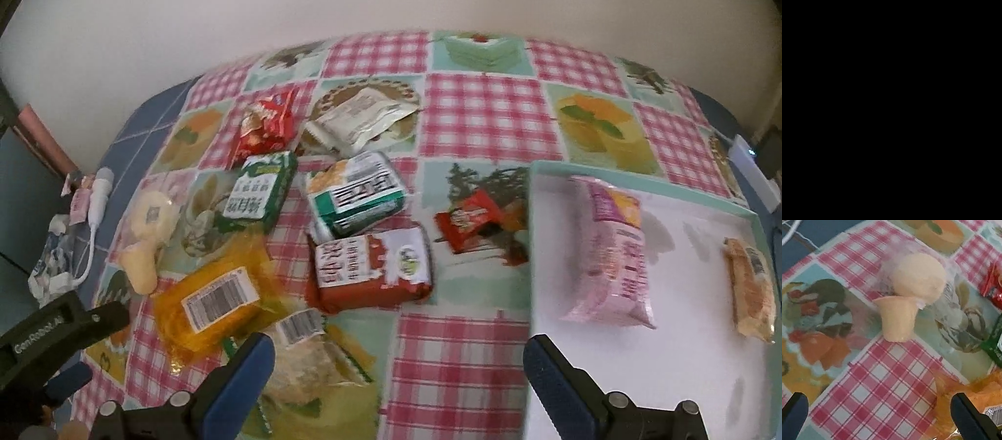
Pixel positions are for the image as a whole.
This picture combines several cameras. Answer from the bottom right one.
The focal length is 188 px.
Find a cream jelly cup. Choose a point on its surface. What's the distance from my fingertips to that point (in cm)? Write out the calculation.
Where the fingertips would meet: pixel (877, 391), depth ≈ 13.1 cm
Cream jelly cup: pixel (899, 318), depth ≈ 15.7 cm
Ahead = object depth - fingertip depth = 15.7 - 13.1 = 2.6 cm
Right of the fingertips ≈ 1.8 cm
Down from the fingertips ≈ -5.5 cm
Distance = √(ahead² + right² + down²) = √(2.6² + 1.8² + (-5.5)²) = 6.3 cm
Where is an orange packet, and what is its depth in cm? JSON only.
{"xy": [986, 396], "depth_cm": 13.4}
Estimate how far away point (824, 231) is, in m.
0.218
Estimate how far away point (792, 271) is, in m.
0.191
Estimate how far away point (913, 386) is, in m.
0.170
